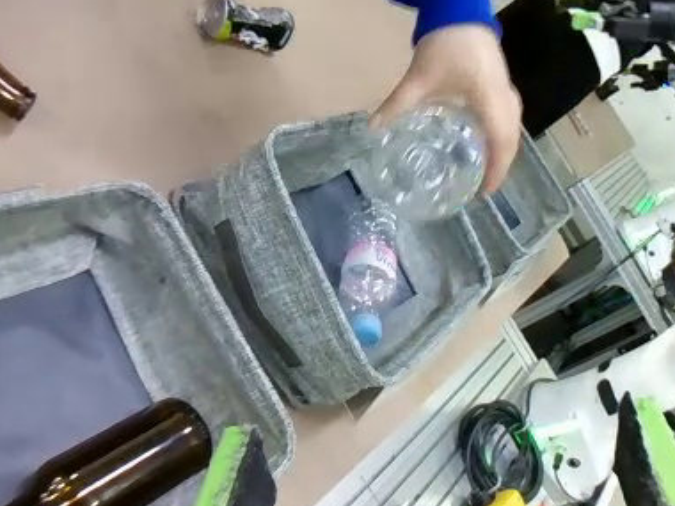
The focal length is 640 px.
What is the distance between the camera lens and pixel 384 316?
664 mm

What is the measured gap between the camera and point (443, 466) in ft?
2.700

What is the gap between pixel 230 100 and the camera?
667 millimetres

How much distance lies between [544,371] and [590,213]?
0.811 m

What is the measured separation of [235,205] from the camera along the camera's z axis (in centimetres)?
49.1

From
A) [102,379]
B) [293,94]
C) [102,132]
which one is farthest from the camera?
[293,94]

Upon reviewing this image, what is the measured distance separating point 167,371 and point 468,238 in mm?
378

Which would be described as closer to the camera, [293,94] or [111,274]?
[111,274]

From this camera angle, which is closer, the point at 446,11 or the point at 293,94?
the point at 446,11

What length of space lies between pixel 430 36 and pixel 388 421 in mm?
357

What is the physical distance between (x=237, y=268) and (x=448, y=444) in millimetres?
492

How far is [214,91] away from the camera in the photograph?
65.5 cm

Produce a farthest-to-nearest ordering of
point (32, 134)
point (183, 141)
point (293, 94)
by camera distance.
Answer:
point (293, 94), point (183, 141), point (32, 134)

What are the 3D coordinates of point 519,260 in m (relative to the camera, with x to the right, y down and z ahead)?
(0.227, 0.009, 0.784)

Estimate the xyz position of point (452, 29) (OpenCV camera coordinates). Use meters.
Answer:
(0.089, -0.180, 0.490)

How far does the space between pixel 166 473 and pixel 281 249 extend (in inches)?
7.20

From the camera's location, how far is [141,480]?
0.365m

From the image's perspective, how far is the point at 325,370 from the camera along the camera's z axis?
0.493 metres

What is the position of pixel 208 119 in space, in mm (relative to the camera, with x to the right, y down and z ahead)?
(-130, -132, 629)

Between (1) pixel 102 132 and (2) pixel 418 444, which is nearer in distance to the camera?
(1) pixel 102 132

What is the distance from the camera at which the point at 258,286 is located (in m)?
0.488

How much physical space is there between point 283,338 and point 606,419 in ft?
2.104

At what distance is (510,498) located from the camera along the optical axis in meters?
0.801
